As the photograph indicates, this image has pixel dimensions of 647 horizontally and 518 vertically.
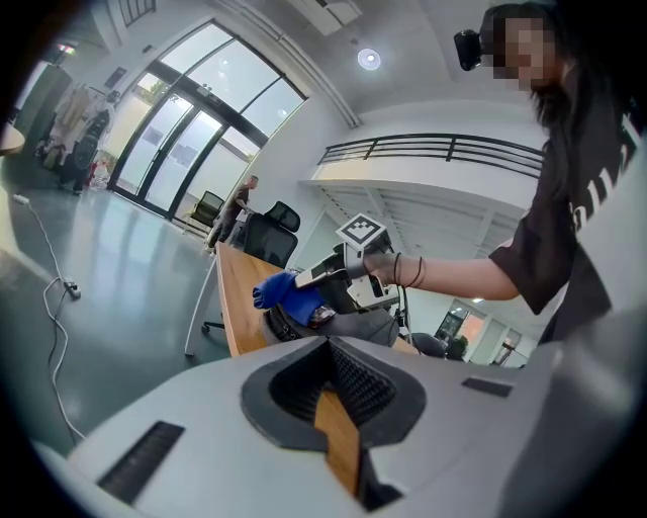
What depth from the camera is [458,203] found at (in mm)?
1732

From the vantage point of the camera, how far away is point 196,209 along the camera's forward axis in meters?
2.579

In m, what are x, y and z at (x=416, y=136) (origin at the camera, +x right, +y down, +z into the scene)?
(1.659, -2.289, 2.087)

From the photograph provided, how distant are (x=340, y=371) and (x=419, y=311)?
551.1cm

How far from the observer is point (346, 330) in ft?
0.978

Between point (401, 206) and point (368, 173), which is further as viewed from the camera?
point (401, 206)

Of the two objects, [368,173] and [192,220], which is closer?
[368,173]

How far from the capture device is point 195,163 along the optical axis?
2.346 meters

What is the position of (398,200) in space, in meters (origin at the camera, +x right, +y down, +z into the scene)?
(1.398, -1.144, 2.637)

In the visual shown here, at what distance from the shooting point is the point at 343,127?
3636 millimetres

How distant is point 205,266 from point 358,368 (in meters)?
2.672

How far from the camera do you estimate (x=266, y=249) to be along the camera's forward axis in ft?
4.025

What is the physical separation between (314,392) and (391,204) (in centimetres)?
336.5

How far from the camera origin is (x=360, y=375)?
0.070 m

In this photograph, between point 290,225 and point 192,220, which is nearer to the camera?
point 290,225

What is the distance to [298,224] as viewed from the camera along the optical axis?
1392 mm

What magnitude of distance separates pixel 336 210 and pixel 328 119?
267.3 cm

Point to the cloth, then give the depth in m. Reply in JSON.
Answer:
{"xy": [279, 292], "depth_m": 0.276}
